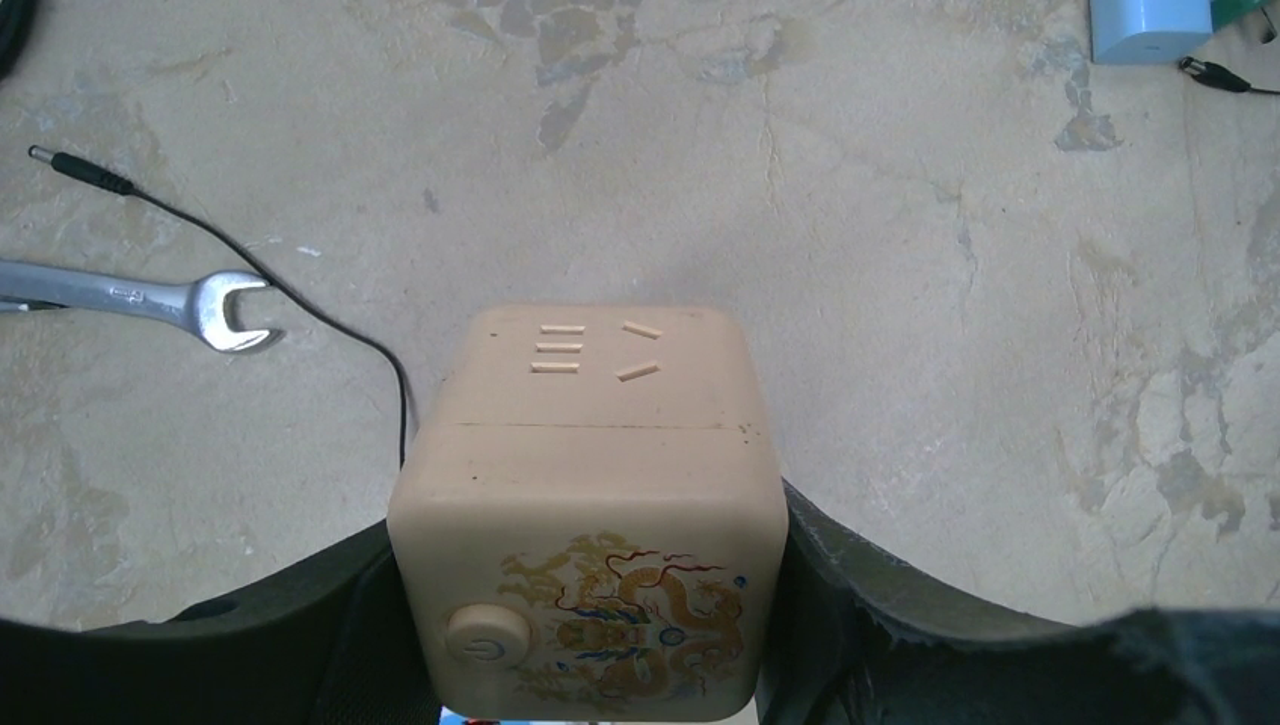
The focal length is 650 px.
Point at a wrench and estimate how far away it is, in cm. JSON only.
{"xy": [38, 287], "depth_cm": 24.8}
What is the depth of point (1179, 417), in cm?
30.0
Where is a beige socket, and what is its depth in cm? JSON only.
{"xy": [589, 514], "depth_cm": 8.6}
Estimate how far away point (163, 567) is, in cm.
25.3
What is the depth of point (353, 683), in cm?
7.9
